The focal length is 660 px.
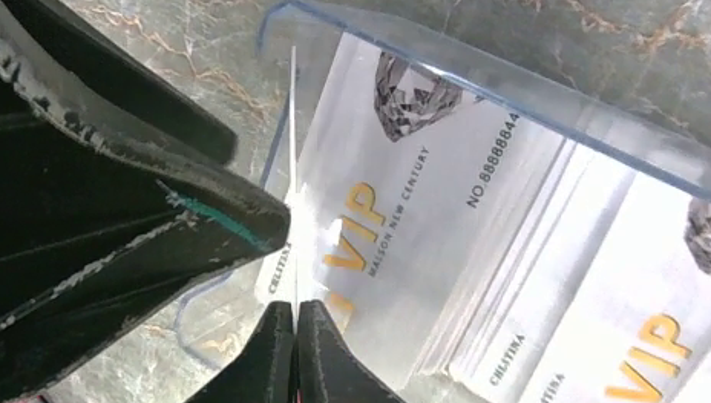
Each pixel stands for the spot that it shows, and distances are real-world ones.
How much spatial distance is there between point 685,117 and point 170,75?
0.536 ft

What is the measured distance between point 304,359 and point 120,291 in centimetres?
5.6

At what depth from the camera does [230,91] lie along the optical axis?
0.226 metres

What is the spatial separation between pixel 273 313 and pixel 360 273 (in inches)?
2.20

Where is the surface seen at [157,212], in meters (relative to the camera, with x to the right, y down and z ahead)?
(-0.040, 0.002, 0.132)

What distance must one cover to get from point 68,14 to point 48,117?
5.6cm

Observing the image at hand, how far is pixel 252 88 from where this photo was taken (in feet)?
0.728

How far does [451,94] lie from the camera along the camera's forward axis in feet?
0.533

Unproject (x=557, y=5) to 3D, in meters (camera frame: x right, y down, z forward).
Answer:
(0.051, -0.050, 0.177)

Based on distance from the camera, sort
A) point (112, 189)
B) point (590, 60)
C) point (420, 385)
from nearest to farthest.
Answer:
point (112, 189) < point (590, 60) < point (420, 385)

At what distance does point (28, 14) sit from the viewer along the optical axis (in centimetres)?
13.0

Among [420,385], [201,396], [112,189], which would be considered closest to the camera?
[201,396]

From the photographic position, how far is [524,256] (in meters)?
0.186

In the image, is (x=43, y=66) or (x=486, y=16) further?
(x=486, y=16)

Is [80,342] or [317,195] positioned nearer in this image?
[80,342]

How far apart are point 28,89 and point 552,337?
144 mm

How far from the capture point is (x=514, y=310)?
0.620ft

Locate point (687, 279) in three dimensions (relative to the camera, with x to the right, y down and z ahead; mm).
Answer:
(79, 19, 165)

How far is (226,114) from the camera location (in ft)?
0.749

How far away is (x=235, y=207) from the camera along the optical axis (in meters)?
0.144

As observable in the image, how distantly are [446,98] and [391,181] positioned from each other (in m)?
0.026

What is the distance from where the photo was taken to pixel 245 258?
15.9cm

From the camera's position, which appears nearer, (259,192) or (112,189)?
(112,189)
